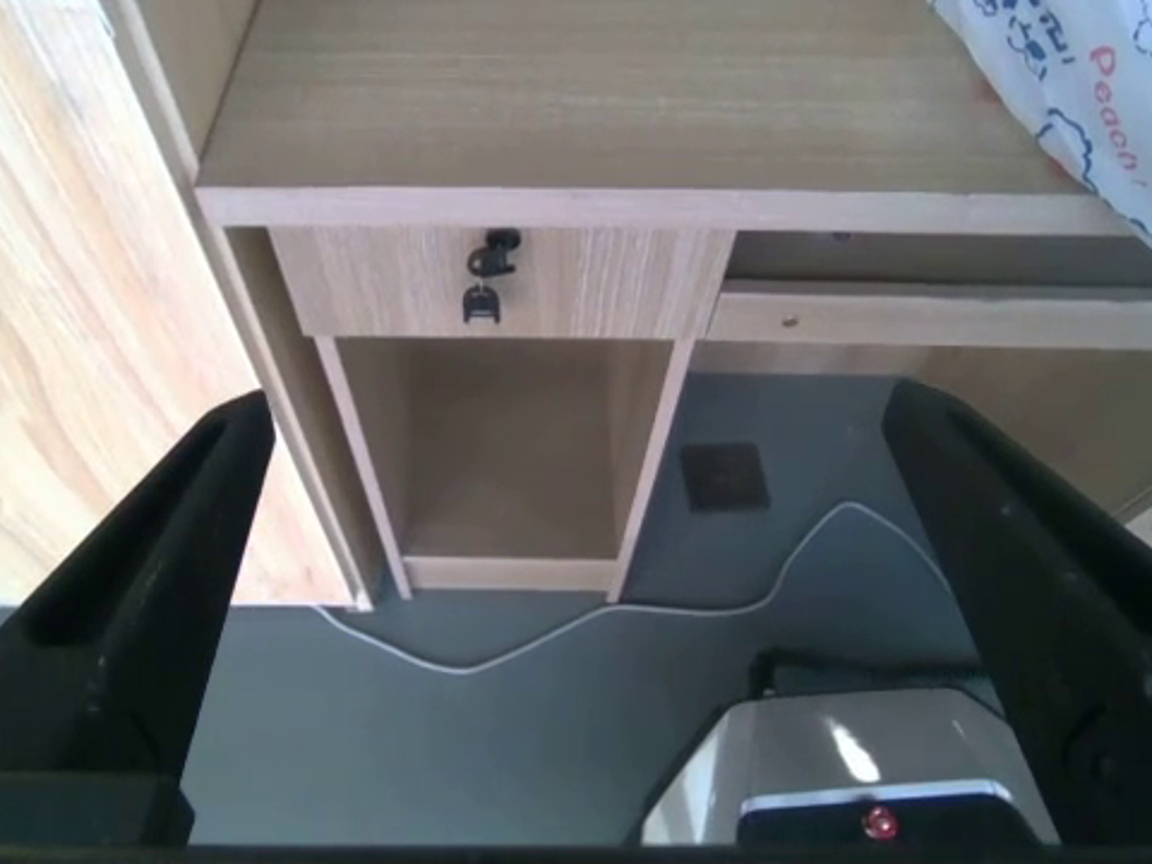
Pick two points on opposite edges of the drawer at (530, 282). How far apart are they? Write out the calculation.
Real size ≈ 28.4 cm
Edges: (286, 281), (718, 284)
Size in the image = √((718 − 286)² + (284 − 281)²) = 432 px
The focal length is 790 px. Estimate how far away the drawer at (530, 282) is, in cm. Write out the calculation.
Depth = focal length × real size ÷ size in the image = 790 × 28.4 ÷ 432 = 51.9 cm
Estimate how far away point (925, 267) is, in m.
0.55
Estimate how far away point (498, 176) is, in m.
0.44
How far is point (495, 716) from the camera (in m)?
0.97
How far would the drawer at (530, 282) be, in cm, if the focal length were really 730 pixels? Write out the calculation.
Depth = focal length × real size ÷ size in the image = 730 × 28.4 ÷ 432 = 48.0 cm
